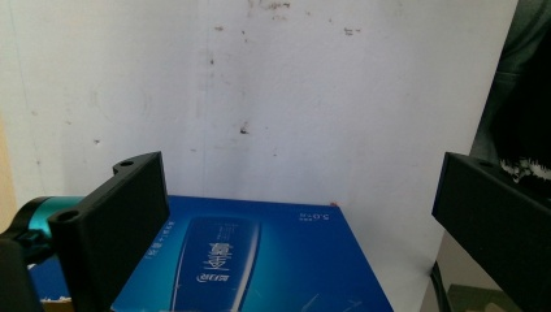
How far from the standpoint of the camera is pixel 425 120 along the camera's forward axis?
1.009ft

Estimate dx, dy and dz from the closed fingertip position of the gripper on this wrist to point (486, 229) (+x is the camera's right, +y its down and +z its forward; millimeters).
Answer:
(52, 14, -32)

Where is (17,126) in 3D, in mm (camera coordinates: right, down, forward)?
(-264, -30, 286)

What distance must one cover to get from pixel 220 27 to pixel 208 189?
16.9 cm

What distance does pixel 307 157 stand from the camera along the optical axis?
0.313 meters

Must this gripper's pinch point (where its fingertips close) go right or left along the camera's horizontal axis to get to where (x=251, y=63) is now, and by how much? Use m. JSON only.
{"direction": "left", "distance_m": 0.034}

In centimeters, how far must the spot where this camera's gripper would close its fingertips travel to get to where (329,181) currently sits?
21.7

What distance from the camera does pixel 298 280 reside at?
20.8 cm

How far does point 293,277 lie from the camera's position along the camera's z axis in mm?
209

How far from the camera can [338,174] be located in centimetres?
32.1

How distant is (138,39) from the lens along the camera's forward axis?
0.878ft

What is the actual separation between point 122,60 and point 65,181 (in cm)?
14.9

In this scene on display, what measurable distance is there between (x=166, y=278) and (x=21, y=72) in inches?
9.86

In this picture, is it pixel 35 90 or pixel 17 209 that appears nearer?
pixel 35 90

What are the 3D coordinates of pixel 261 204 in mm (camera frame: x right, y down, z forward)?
(-16, 55, 318)

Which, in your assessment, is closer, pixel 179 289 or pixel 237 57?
pixel 179 289

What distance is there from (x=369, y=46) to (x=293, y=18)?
0.081 metres

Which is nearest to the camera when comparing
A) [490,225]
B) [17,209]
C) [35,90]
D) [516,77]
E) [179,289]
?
[490,225]

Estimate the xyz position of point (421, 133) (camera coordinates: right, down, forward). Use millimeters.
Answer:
(162, -26, 312)

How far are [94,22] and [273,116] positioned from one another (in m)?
0.190

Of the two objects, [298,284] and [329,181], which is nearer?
[298,284]

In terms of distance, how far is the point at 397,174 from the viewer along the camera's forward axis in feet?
1.067

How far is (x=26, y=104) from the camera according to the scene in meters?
0.280

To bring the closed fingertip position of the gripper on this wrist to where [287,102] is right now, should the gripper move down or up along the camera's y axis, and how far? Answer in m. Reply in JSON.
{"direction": "up", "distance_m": 0.064}

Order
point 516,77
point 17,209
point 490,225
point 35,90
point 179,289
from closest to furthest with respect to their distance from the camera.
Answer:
1. point 490,225
2. point 179,289
3. point 35,90
4. point 17,209
5. point 516,77

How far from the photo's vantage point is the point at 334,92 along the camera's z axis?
0.962ft

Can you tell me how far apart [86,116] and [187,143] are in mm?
105
